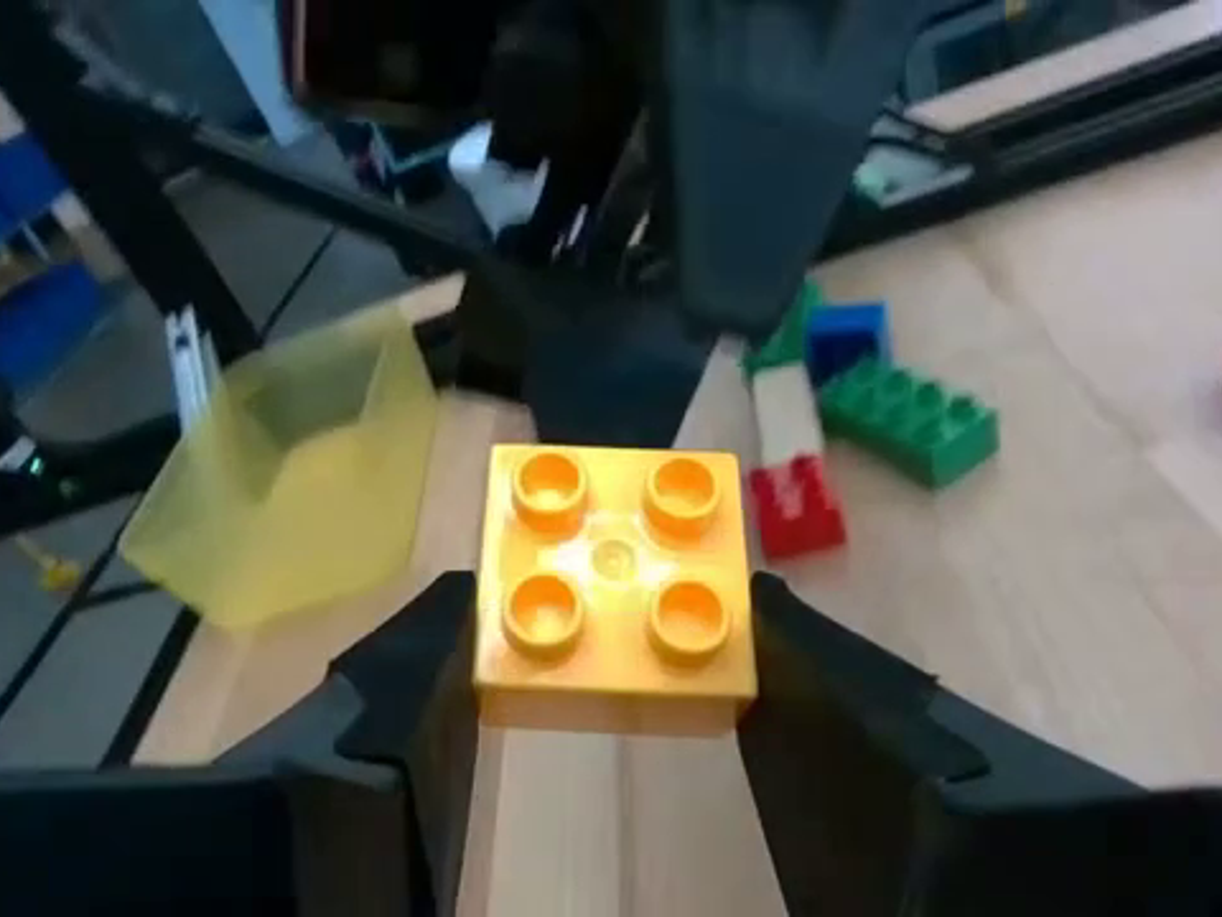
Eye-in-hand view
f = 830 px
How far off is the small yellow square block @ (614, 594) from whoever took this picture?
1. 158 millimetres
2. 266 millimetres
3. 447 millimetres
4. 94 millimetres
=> 4
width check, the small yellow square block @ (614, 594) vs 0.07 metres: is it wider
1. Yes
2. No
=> 2
